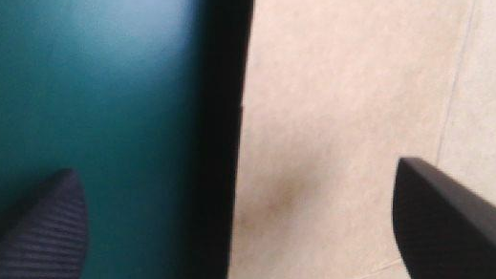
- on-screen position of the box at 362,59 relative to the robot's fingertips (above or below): above
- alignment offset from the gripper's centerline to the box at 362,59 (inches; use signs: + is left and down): (-1.4, -1.0)
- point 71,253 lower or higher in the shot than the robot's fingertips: lower
